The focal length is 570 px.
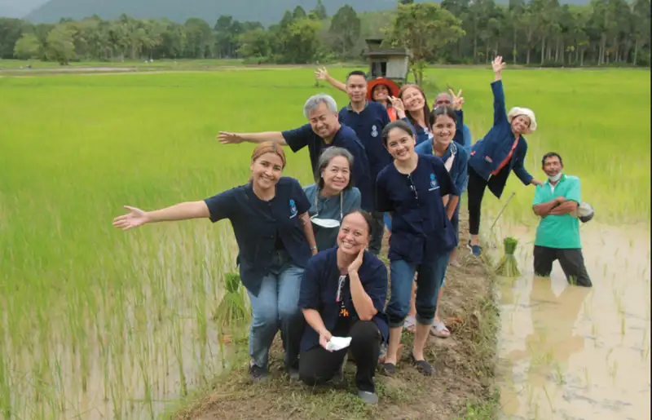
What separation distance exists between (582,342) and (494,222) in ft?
7.75

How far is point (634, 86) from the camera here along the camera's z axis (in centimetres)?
2111

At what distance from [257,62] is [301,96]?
39.4 meters

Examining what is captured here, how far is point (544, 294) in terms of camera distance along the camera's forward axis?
489cm

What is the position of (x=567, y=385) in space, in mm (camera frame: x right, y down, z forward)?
(1481, 1074, 3512)

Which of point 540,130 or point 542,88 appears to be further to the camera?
point 542,88

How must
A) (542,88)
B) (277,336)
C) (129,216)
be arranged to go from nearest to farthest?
(129,216) → (277,336) → (542,88)

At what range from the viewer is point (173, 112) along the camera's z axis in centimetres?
1372

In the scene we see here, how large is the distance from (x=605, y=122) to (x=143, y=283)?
11.2m

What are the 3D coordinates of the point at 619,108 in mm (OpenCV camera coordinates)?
(7653, -2632, 14922)

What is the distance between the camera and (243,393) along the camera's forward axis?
3.01 metres

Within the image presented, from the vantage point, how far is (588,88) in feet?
69.5

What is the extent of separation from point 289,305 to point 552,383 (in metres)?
1.76

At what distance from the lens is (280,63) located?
178 ft

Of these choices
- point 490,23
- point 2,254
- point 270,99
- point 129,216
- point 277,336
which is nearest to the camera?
point 129,216

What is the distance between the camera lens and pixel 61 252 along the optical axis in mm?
4766

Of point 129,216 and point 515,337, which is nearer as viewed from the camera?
point 129,216

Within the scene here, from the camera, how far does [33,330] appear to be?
3.84 metres

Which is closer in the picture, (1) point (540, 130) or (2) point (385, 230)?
(2) point (385, 230)

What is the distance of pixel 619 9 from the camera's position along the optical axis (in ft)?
135

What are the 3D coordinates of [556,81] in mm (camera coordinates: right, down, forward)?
(10286, -5753, 25594)

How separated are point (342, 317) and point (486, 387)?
1124 mm

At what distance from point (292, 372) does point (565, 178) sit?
3.15 meters
